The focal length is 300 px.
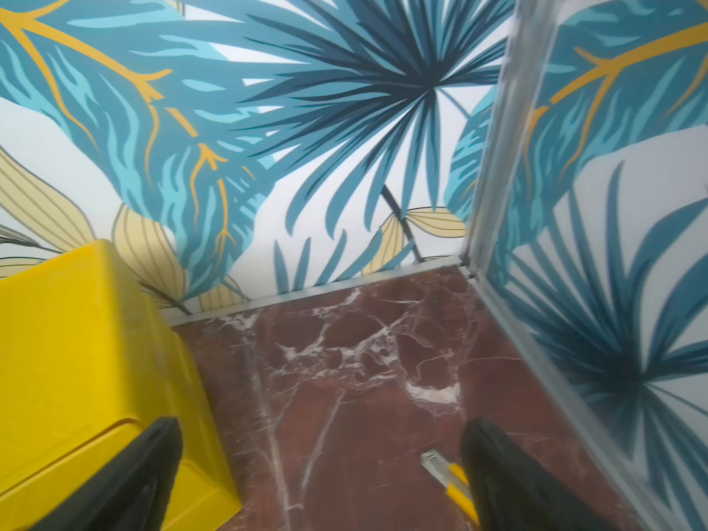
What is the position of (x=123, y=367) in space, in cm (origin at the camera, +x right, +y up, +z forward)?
(-15.2, -6.2, 17.9)

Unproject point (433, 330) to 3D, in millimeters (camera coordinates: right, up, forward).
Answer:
(113, -88, 456)

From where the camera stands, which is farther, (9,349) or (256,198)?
(256,198)

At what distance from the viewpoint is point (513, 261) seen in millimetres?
510

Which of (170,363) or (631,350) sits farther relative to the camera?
(631,350)

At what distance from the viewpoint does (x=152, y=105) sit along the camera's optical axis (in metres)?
0.320

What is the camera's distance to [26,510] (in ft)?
0.466

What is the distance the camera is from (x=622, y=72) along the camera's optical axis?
0.308 m

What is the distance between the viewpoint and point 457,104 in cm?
42.2

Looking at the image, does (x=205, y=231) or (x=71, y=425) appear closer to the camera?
(x=71, y=425)

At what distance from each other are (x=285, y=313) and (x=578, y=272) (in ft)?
1.316

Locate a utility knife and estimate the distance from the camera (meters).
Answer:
(455, 488), 0.312 meters

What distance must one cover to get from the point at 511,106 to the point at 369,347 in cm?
36.0

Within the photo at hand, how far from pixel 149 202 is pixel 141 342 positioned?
0.775 ft

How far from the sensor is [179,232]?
1.377ft

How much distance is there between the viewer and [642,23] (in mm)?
287

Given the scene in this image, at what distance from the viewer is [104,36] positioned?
0.895ft

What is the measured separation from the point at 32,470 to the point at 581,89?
537mm
